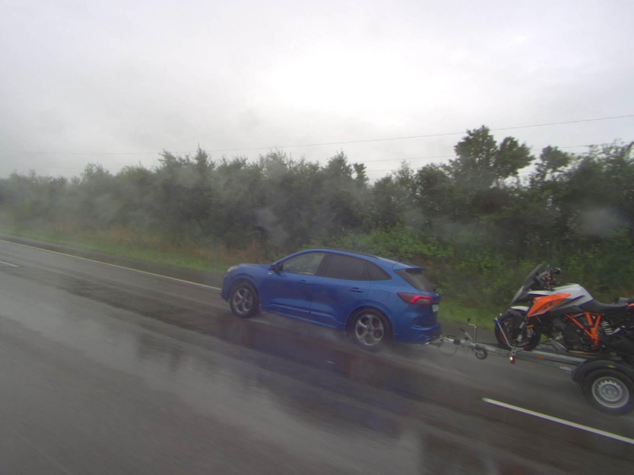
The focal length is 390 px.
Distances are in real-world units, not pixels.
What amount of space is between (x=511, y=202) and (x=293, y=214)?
10.9 m

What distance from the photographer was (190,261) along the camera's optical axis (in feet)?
70.5

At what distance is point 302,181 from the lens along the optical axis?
22.2 metres

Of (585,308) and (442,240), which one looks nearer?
(585,308)

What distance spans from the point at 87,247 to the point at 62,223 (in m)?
10.6

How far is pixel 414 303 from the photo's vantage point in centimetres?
627

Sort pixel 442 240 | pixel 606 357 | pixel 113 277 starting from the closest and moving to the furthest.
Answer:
1. pixel 606 357
2. pixel 113 277
3. pixel 442 240

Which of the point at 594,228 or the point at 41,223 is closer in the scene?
the point at 594,228

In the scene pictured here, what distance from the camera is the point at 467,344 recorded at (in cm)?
590

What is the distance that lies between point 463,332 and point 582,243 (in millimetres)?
13286

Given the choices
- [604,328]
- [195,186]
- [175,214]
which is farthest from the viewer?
[175,214]

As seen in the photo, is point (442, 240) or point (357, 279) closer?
point (357, 279)

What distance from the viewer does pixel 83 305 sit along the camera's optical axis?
22.7 feet

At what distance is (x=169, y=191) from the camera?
2680 cm

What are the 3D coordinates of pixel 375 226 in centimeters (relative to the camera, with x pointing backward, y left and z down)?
(-2144, -317, -56)

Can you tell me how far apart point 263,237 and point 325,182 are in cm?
527

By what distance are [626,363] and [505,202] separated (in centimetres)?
1418

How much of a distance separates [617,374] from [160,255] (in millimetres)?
21666

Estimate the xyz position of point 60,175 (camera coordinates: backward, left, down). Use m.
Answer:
(-37.07, 25.11, -5.81)

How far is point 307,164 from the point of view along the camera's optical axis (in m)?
22.0

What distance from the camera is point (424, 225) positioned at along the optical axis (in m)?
21.9

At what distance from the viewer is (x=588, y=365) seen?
5.35 m

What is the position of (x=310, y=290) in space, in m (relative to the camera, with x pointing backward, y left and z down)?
(-7.11, 0.13, 0.93)
